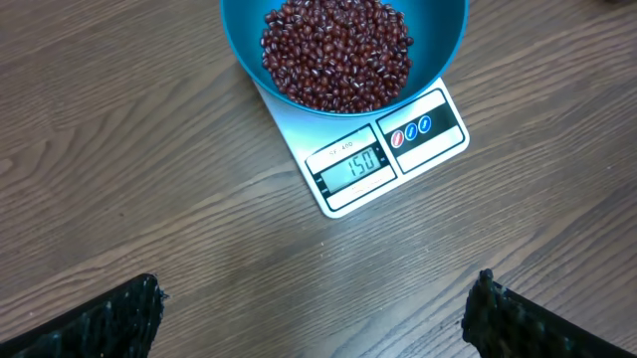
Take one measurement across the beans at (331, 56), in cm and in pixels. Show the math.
Physical size: about 12.0 cm
Edges: (263, 56), (407, 56)
Size in the image = 407 - 263 = 144 px
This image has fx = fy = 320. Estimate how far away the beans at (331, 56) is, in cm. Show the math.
Distance from the camera = focal length * physical size / size in the image = 320 * 12.0 / 144 = 26.7 cm
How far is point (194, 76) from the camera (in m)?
0.316
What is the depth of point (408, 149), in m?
0.293
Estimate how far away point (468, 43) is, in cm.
32.2
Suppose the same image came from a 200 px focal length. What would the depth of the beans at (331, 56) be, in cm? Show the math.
Distance from the camera = focal length * physical size / size in the image = 200 * 12.0 / 144 = 16.7 cm
